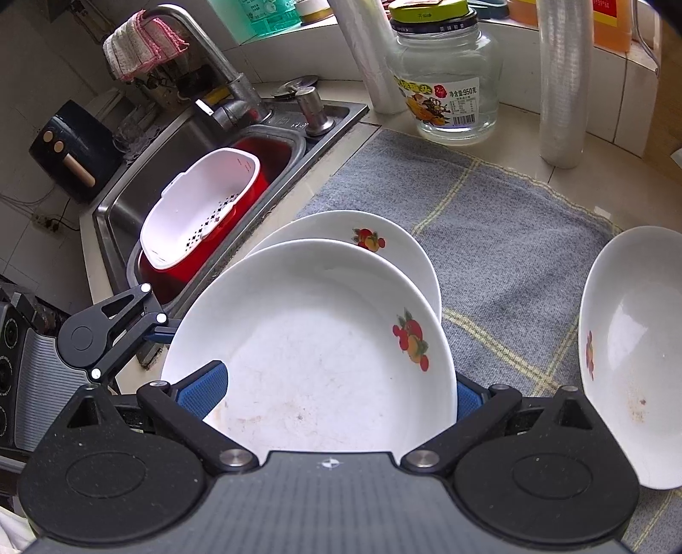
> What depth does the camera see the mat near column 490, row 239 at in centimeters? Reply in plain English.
The mat near column 490, row 239 appears at a camera distance of 22.1 cm.
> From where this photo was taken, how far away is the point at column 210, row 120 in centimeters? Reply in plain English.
Relative to the camera, the point at column 210, row 120 sits at a depth of 44.8 cm.
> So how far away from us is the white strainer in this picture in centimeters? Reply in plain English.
The white strainer has a depth from the camera of 49.7 cm.
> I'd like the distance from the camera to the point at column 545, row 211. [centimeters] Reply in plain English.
The range from the camera to the point at column 545, row 211 is 20.7 cm.
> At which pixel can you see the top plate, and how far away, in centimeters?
column 316, row 350, 16.7 cm
